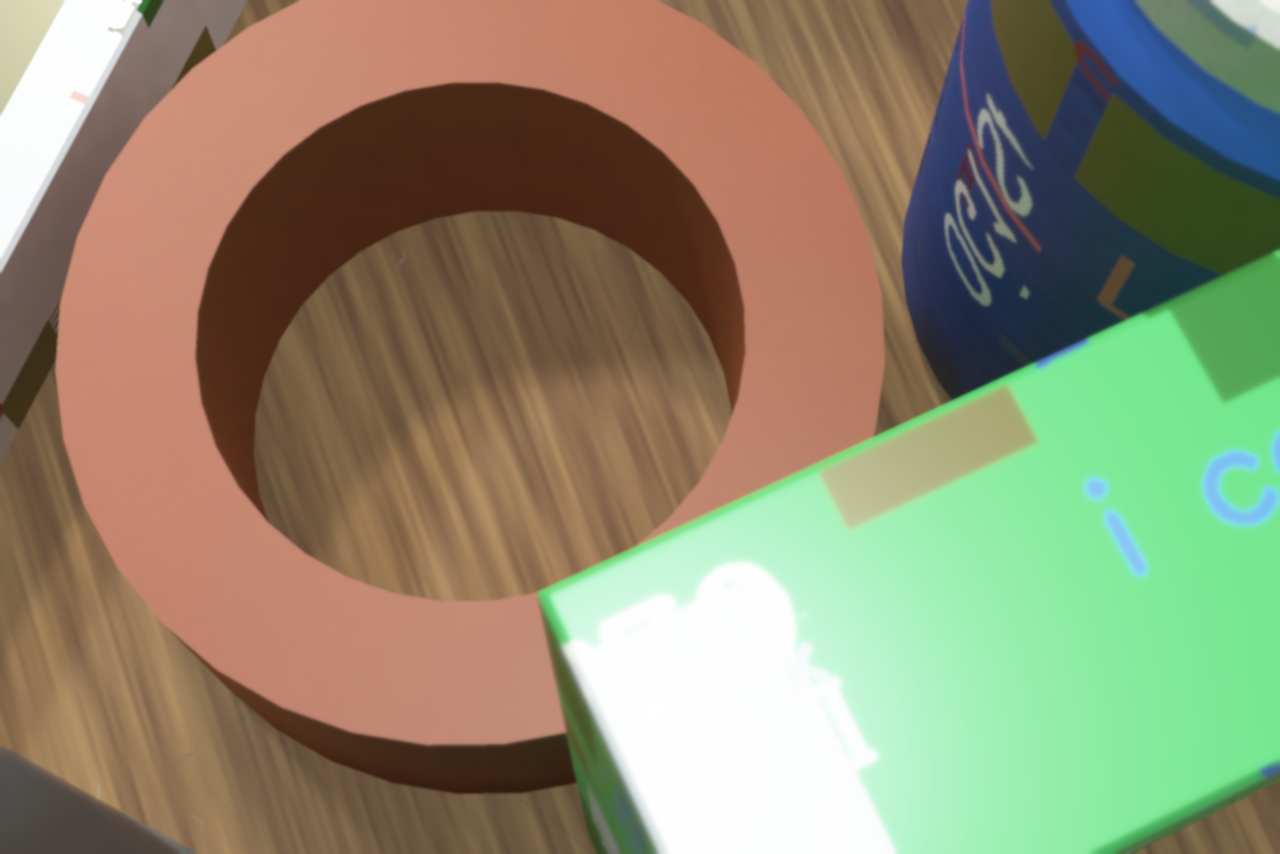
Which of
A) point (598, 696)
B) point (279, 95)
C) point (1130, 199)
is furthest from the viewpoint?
point (279, 95)

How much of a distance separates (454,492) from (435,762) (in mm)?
57

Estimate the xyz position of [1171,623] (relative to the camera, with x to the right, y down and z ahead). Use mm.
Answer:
(42, 15, 175)

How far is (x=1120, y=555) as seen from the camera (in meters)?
0.176

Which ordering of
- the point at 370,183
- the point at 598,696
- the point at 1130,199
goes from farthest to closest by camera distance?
the point at 370,183 > the point at 1130,199 > the point at 598,696

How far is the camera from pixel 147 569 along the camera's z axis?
29.8 centimetres

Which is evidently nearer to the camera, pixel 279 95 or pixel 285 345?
pixel 279 95

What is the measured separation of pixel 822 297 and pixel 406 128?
0.069 metres

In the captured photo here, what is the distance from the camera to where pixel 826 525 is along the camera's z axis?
177mm

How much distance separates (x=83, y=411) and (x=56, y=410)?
0.053 m

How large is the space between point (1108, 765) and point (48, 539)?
21.9 cm

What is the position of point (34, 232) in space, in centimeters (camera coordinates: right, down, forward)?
(-9.0, -2.9, 32.9)

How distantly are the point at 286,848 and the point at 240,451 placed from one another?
60mm

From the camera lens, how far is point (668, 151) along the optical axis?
31.5cm

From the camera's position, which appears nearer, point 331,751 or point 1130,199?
point 1130,199

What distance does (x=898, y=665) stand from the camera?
0.174 metres

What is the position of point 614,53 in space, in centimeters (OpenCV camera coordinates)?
(-0.4, -5.4, 32.0)

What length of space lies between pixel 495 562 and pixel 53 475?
7.1 centimetres

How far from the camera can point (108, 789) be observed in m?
0.337

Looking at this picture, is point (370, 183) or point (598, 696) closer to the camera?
point (598, 696)

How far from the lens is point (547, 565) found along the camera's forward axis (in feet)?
1.139

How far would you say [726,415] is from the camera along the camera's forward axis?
354mm

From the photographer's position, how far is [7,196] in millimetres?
326
